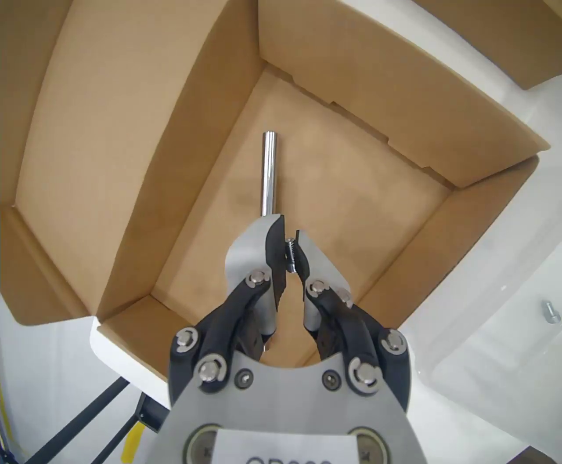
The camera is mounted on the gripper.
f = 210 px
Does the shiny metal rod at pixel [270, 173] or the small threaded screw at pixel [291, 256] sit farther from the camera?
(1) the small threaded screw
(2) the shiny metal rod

(2)

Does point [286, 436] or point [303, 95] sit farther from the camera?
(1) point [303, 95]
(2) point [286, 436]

(1)

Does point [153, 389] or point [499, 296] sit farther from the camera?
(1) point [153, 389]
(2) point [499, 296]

(1)

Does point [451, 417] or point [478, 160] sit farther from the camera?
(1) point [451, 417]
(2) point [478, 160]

(1)

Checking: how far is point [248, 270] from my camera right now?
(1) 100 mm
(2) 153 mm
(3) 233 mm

(1)

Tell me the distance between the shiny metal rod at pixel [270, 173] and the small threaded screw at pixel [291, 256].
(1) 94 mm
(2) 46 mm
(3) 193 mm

(1)

